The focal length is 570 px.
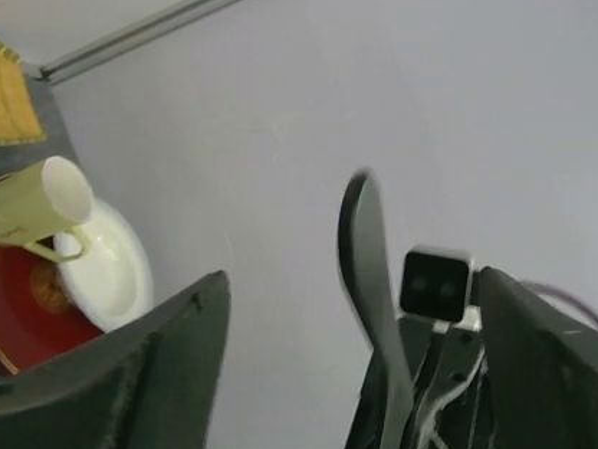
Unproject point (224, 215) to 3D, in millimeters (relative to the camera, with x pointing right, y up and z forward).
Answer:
(-118, 16, 932)

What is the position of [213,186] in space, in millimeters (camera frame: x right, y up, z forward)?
(-136, 62, 931)

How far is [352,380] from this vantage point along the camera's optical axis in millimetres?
912

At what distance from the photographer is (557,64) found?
79.7 cm

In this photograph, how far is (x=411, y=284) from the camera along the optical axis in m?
0.348

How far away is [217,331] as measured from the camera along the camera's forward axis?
13.4 centimetres

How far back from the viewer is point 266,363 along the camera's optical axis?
940 millimetres

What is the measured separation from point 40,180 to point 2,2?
259 mm

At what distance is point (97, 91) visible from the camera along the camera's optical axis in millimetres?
958

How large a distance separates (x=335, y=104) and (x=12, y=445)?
849 millimetres

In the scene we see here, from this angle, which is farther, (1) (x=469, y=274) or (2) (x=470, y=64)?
(2) (x=470, y=64)

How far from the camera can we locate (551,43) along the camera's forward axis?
79.6cm

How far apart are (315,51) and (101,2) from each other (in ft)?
1.028

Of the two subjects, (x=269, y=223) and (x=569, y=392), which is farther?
(x=269, y=223)

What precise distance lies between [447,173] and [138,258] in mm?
497

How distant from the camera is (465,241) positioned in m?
0.852

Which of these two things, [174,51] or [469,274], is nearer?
[469,274]
